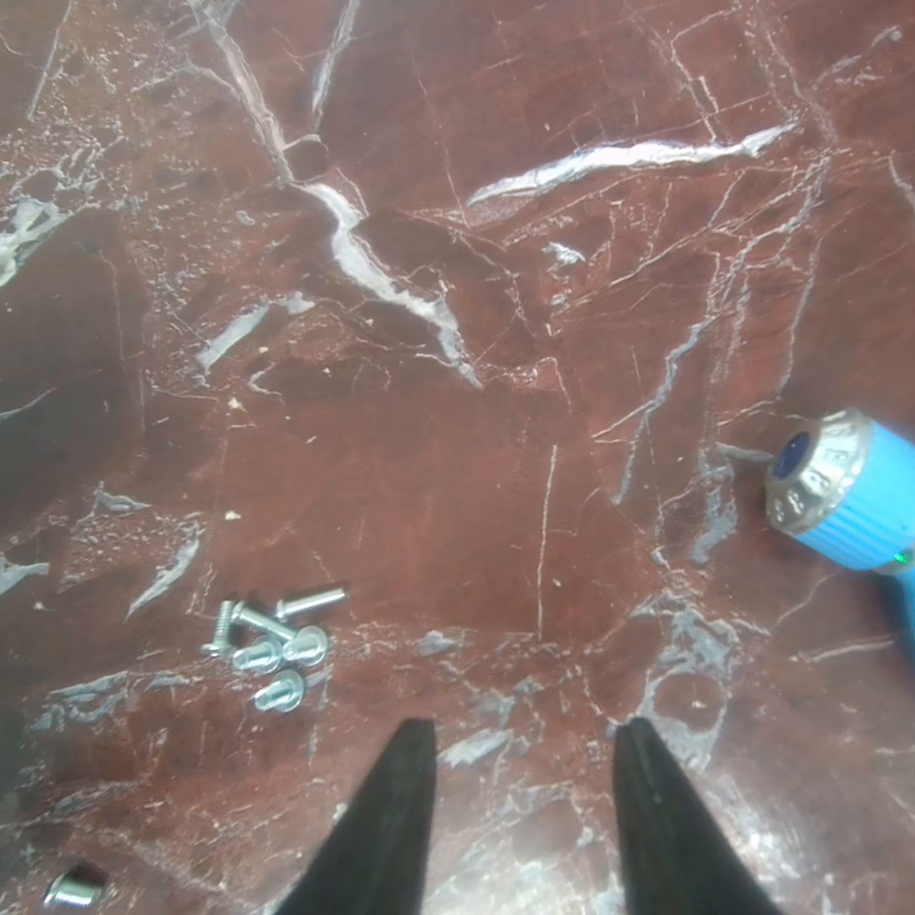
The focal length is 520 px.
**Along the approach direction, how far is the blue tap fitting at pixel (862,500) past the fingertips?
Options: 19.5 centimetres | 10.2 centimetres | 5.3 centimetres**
5.3 centimetres

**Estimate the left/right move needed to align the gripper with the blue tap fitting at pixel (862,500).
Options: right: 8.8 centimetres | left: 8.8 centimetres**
right: 8.8 centimetres

